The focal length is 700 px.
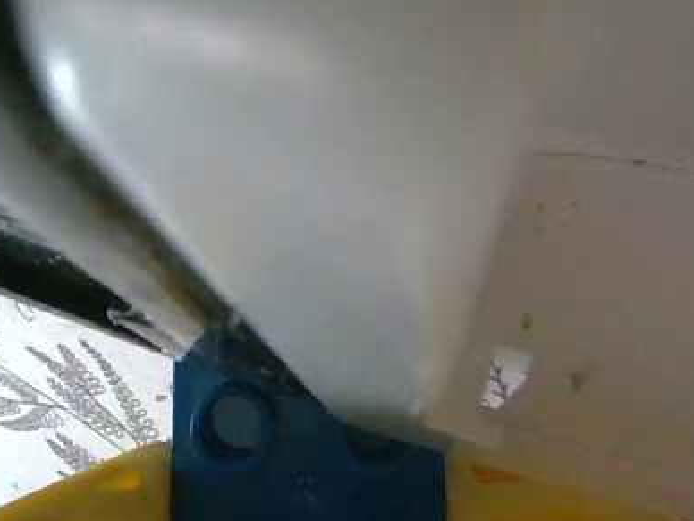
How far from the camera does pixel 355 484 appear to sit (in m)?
0.08

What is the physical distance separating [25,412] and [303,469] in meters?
0.09

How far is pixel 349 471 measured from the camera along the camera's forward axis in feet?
0.26

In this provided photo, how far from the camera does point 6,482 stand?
0.15 metres

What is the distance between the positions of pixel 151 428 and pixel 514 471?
0.253 feet

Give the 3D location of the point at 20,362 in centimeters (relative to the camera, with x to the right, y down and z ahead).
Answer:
(-6.6, 2.1, 13.8)

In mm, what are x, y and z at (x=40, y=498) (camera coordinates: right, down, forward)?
(-33, 26, 75)

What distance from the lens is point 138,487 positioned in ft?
0.25

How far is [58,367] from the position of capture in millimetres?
135

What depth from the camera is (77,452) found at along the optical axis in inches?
5.64

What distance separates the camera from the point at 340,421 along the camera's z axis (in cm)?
8.0

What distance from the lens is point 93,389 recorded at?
13.5cm

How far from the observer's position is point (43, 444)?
145mm

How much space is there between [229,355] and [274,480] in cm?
1.5

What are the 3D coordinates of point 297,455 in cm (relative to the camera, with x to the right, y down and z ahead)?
(-0.6, 2.2, 7.9)
